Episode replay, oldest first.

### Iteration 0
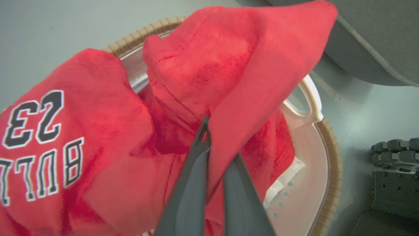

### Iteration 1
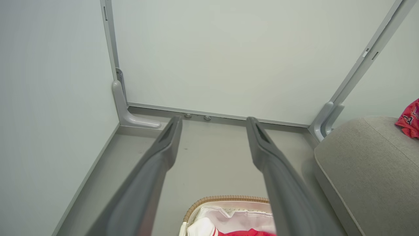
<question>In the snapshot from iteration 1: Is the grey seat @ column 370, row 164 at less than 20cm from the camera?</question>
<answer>nope</answer>
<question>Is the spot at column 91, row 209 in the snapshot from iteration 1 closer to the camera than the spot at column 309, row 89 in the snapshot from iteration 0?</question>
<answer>nope</answer>
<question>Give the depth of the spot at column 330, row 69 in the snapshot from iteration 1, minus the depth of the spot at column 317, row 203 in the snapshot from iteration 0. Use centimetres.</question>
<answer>50.3</answer>
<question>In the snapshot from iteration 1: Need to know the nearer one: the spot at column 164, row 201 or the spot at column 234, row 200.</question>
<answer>spot at column 234, row 200</answer>
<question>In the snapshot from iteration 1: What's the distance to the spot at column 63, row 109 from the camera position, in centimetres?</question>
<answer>31.4</answer>
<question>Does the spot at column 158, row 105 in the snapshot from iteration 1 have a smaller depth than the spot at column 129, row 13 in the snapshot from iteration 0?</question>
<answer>nope</answer>
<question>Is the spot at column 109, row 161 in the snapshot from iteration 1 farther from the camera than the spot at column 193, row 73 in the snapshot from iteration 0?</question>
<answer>yep</answer>
